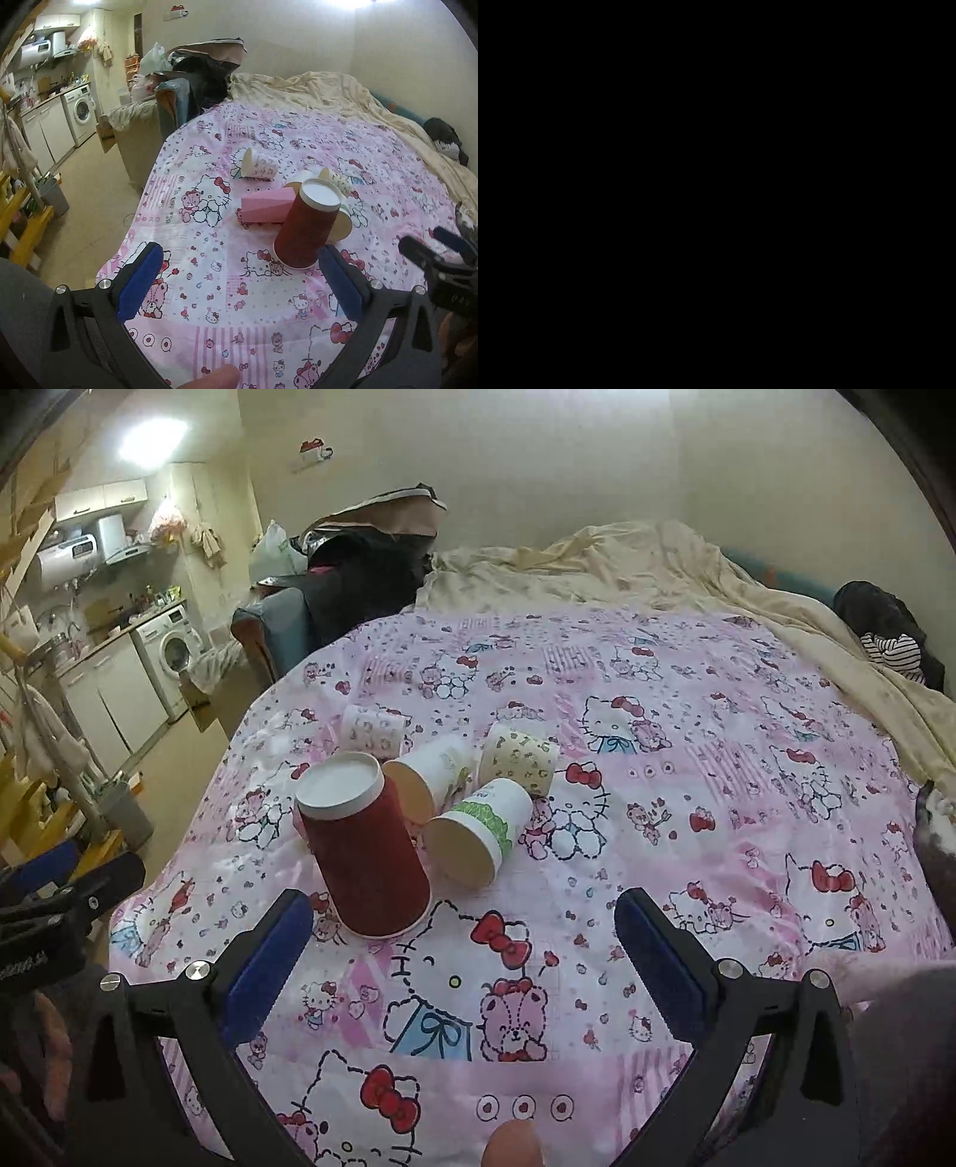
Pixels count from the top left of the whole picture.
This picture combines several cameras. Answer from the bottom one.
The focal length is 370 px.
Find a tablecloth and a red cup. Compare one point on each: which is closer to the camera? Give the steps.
Tablecloth: at (686, 808), depth ≈ 32.2 cm
Red cup: at (365, 850), depth ≈ 22.2 cm
Compare the depths: 22.2 < 32.2
Closer to the camera: red cup
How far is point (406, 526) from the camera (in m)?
1.01
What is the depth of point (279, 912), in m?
0.09
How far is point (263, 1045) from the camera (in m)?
0.18
